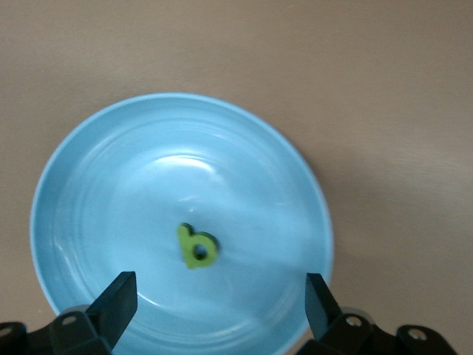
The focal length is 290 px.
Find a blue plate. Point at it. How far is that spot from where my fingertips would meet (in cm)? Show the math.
Where the fingertips would meet: pixel (220, 289), depth ≈ 16.4 cm
Blue plate: pixel (244, 170), depth ≈ 19.0 cm
Forward = object depth − fingertip depth = 19.0 − 16.4 = 2.6 cm
Right of the fingertips ≈ 1.4 cm
Down from the fingertips ≈ -6.9 cm
Distance = √(forward² + right² + down²) = √(2.6² + 1.4² + (-6.9)²) = 7.5 cm
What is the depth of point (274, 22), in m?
0.185
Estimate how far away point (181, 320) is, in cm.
21.0
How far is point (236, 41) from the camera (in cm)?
18.9
